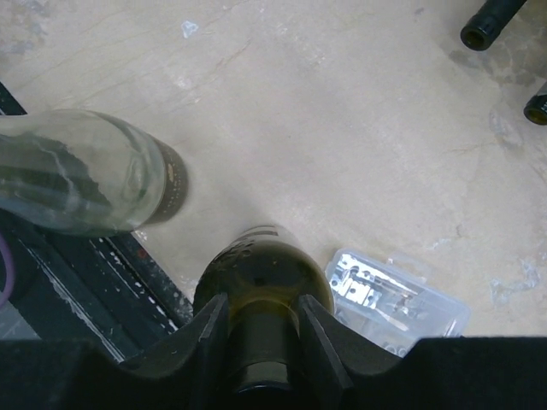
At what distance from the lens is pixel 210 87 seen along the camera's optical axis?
37.4 centimetres

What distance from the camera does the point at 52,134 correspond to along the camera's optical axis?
0.580ft

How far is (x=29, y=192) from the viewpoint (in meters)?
0.168

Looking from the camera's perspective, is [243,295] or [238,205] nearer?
[243,295]

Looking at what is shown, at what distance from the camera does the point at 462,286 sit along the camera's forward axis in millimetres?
381

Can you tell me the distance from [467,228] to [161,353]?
37.4 centimetres

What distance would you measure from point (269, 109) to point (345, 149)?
0.087 metres

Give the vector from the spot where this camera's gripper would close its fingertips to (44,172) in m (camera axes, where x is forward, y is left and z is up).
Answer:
(0.024, 0.102, 0.053)

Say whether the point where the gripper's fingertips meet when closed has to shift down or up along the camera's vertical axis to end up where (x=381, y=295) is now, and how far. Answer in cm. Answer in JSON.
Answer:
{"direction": "down", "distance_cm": 5.4}

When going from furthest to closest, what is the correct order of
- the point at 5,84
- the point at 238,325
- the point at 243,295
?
the point at 5,84, the point at 243,295, the point at 238,325

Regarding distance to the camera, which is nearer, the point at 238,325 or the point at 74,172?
the point at 238,325

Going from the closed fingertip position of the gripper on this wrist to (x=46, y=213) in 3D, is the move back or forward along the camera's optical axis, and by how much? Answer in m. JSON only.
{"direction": "forward", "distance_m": 0.037}

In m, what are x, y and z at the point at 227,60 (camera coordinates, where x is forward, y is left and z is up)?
(0.374, 0.046, 0.146)

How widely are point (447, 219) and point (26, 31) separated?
18.40 inches

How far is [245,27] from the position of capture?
1.228 ft

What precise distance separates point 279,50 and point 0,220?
1.069 feet

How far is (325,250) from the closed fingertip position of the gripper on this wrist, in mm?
239

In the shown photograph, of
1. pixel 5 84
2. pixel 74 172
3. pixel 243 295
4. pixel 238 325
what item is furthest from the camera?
pixel 5 84

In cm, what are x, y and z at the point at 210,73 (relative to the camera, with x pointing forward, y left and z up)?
(37.4, 6.3, 13.3)

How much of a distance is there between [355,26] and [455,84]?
11.9 cm

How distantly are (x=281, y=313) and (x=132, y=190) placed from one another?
138mm

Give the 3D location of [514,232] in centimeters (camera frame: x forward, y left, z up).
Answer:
(38.1, -24.9, -2.9)

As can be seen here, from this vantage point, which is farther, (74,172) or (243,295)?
(74,172)

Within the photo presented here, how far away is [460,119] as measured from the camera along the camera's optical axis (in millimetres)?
379

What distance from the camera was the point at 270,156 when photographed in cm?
37.6

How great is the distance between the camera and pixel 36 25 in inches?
14.57

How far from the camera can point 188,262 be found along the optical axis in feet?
1.231
